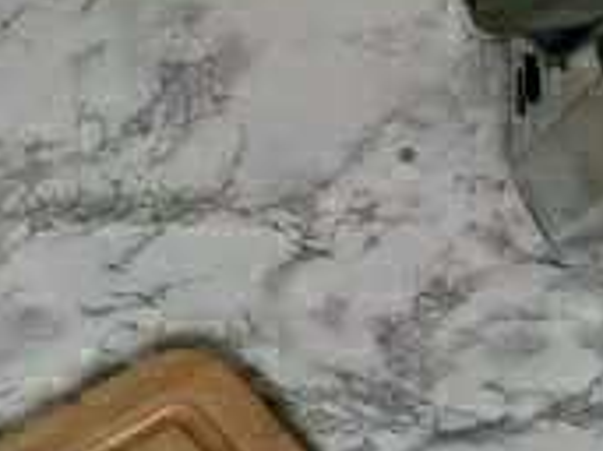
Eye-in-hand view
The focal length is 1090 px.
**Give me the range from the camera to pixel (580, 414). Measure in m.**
about 0.385m

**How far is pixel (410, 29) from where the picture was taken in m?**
about 0.407m

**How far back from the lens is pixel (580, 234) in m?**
about 0.350m

